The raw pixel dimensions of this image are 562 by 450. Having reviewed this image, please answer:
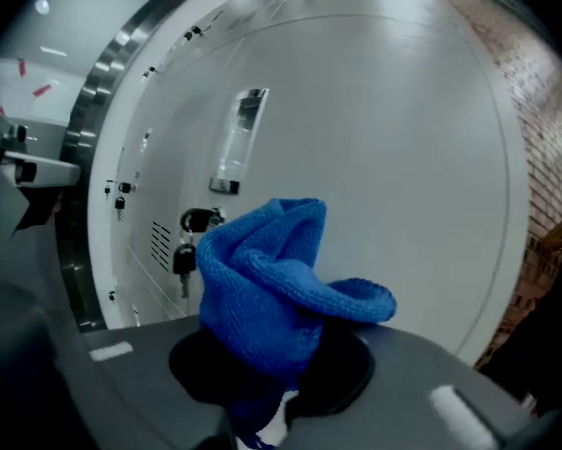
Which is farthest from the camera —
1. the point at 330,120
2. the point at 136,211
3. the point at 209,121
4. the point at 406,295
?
the point at 136,211

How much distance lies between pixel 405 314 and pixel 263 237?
103 millimetres

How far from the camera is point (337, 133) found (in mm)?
92

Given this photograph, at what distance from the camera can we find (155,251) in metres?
0.19

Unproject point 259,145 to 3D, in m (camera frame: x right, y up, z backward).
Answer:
(-0.017, 0.066, -0.116)

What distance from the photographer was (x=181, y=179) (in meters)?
0.16

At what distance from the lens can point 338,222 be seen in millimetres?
93

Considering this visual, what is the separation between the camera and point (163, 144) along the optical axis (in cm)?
19.1

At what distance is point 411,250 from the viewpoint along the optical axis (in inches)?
2.92

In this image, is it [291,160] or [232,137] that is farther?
[232,137]

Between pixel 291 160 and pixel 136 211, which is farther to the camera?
pixel 136 211

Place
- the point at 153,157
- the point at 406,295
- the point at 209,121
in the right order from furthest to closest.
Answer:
the point at 153,157 → the point at 209,121 → the point at 406,295

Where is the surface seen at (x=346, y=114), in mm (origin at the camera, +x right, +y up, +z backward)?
(47, 79, -89)

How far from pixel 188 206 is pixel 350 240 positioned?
16.5cm

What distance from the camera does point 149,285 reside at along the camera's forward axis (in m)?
0.21

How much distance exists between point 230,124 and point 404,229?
17.0cm

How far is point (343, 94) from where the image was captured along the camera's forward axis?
0.09 m

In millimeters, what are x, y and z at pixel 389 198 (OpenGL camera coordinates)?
(66, 17, -80)

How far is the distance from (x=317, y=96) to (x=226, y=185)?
106 millimetres

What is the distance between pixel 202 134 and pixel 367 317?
21.6 centimetres

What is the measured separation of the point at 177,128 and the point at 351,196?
250 mm

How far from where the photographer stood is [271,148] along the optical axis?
11.2cm

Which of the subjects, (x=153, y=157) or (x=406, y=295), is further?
(x=153, y=157)
